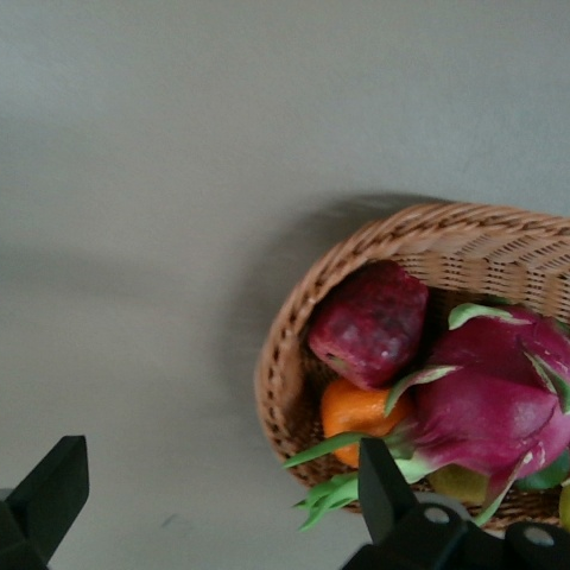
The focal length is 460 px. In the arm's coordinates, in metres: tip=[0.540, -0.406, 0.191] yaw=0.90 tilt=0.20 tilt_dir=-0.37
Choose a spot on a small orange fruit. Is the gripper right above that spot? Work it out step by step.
Small orange fruit: at (349, 409)
Spot straight below the gripper: (222, 300)
Offset right in the picture ≈ 0.085 m
Offset up in the picture ≈ -0.062 m
Picture right, in the arm's axes = (cos(yaw), sin(yaw)) = (cos(0.90), sin(0.90)) = (0.622, 0.783)
Picture up, in the arm's axes = (-sin(yaw), cos(yaw)) = (-0.783, 0.622)
Move = offset right * picture right + offset up * picture up = 0.085 * (0.622, 0.783) + (-0.062) * (-0.783, 0.622) = (0.101, 0.028) m
Goal = tip + move = (0.540, -0.406) + (0.101, 0.028) = (0.641, -0.378) m
Length of the move = sqrt(0.101^2 + 0.028^2) = 0.105 m
Lined up (within 0.02 m)? 0.105 >= 0.02, so no
